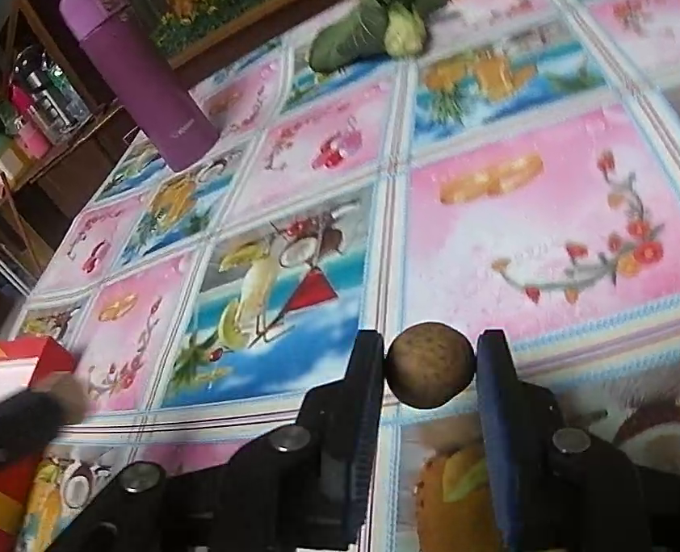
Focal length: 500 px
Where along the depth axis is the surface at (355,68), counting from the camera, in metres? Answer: 0.423
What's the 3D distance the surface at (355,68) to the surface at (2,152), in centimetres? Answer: 183.2
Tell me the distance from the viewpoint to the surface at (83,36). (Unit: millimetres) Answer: 375
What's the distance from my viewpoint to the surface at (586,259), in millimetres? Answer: 168
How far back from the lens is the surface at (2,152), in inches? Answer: 63.1
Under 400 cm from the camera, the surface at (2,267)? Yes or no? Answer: yes
